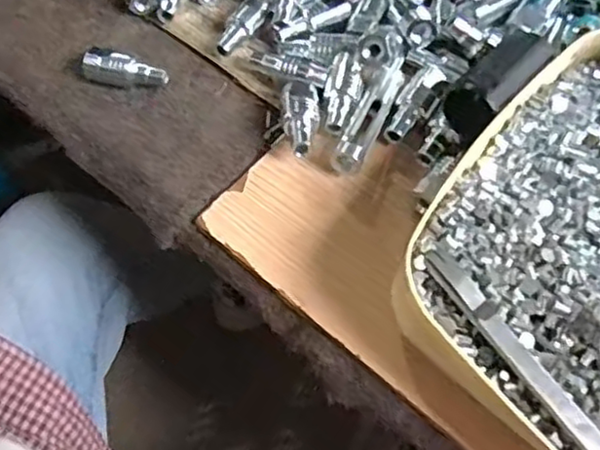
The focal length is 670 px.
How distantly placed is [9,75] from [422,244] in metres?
0.30

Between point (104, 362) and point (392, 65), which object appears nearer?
point (392, 65)

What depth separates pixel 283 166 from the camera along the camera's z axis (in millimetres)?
388

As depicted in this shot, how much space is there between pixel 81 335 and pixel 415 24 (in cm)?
34.4

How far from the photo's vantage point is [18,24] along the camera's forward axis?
0.45 m

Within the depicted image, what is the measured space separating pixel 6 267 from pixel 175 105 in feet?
0.69

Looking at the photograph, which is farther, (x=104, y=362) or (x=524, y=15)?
(x=104, y=362)

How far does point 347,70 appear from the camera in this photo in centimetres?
40.3

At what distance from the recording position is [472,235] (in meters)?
0.32

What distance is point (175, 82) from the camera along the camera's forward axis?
0.43m

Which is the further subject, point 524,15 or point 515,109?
point 524,15

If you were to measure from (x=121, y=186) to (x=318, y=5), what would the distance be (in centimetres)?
17.6

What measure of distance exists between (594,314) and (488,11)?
19.8 centimetres

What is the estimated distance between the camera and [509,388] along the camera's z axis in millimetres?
296

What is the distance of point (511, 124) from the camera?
0.36 m

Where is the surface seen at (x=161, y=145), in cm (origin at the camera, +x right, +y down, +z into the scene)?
(-8.8, -5.0, 40.9)

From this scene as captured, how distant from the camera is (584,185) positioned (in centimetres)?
34.7

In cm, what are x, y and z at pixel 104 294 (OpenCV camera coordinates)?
(-16.5, 5.8, 54.9)

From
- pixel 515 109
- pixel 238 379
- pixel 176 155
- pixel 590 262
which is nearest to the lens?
pixel 590 262

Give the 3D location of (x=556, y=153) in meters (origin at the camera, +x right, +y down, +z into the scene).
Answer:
(0.127, -0.037, 0.355)

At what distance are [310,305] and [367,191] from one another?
0.08m

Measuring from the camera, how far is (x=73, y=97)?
410 millimetres

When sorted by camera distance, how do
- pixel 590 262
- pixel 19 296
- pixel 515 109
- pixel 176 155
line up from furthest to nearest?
1. pixel 19 296
2. pixel 176 155
3. pixel 515 109
4. pixel 590 262
